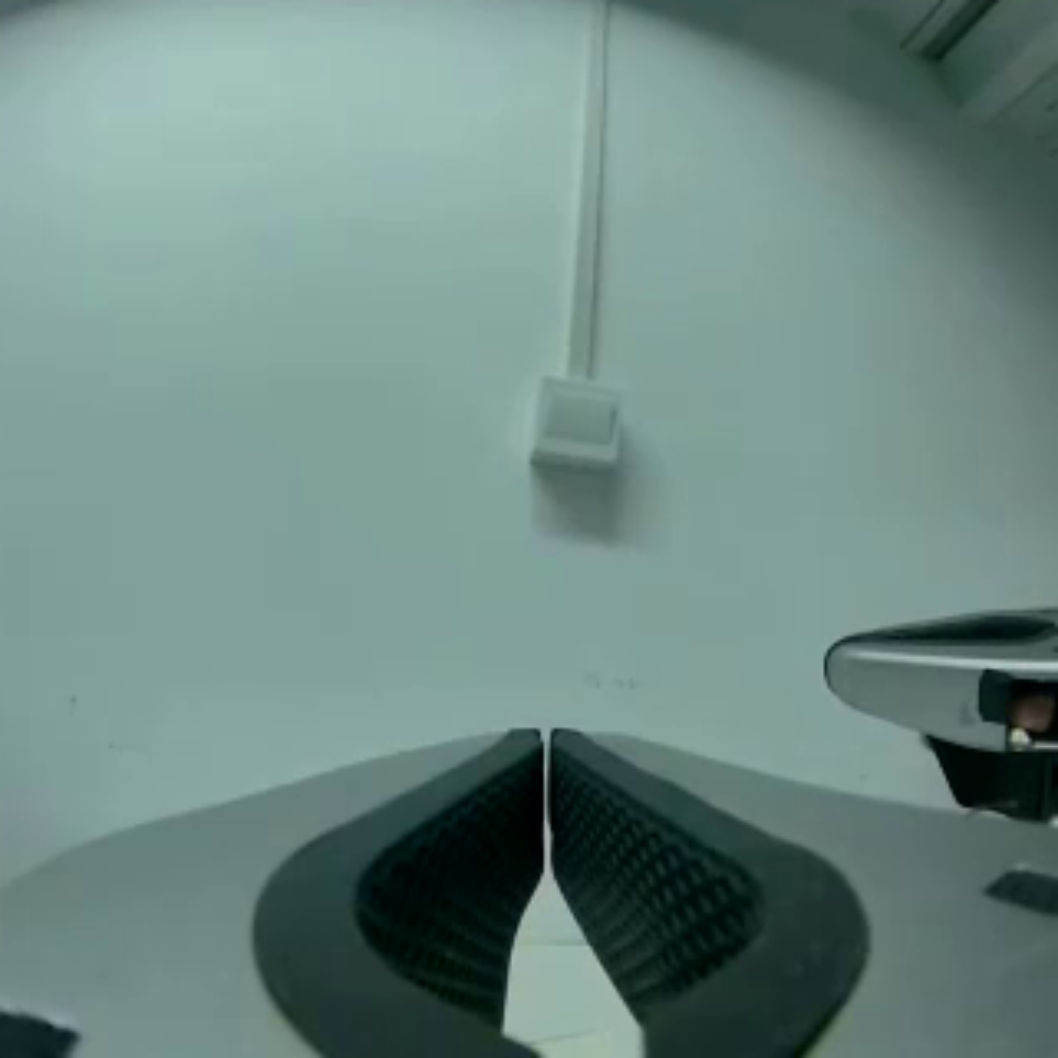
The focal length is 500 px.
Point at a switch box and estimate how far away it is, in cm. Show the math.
Location: (575, 426)
Edge pixels: (532, 423), (621, 423)
Apparent span = 621 - 532 = 89 px
Physical span ≈ 9.1 cm
Distance from the camera = focal length * physical span / apparent span = 500 * 9.1 / 89 = 51.1 cm
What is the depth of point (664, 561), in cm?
53.1
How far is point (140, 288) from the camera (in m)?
0.478
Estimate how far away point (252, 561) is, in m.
0.460
